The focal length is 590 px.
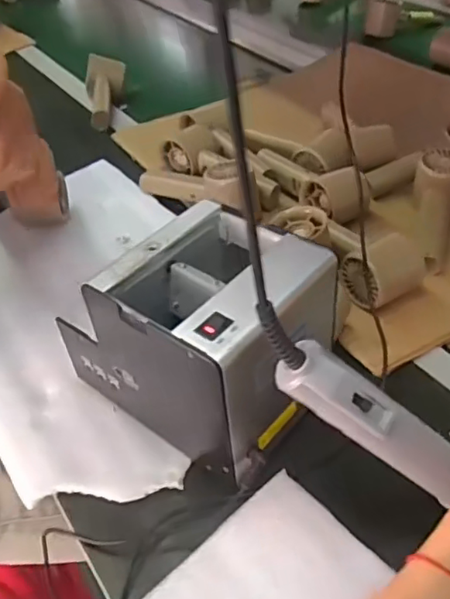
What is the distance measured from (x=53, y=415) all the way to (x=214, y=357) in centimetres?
21.2

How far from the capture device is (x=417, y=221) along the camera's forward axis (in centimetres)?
61.9

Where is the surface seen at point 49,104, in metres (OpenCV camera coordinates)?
(-0.274, -0.305, 0.930)

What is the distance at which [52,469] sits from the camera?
1.463 ft

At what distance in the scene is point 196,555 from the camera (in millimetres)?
387

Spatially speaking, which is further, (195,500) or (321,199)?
(321,199)

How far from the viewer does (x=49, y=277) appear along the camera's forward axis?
2.057ft

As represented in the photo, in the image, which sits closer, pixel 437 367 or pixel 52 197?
pixel 437 367

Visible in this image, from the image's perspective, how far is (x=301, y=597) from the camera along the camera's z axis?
1.202ft

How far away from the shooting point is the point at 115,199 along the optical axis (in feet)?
2.308

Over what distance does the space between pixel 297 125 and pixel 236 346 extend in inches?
20.63

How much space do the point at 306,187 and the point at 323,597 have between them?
1.365 ft

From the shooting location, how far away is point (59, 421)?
1.581 feet

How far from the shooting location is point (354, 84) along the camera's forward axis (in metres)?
0.901

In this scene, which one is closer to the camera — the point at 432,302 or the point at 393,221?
the point at 432,302

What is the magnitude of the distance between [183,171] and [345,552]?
46.9 centimetres

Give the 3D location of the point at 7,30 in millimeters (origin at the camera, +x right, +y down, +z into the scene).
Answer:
(-403, -497, 1104)

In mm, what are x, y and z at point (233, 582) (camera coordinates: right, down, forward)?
(6, 184, 373)

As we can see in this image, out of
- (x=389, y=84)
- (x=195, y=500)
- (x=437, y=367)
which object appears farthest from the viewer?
(x=389, y=84)

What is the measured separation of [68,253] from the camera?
0.648 m

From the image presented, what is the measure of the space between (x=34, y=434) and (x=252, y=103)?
0.561 meters

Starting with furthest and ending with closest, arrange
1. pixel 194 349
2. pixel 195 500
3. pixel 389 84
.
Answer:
pixel 389 84 > pixel 195 500 > pixel 194 349

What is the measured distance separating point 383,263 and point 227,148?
0.284 meters
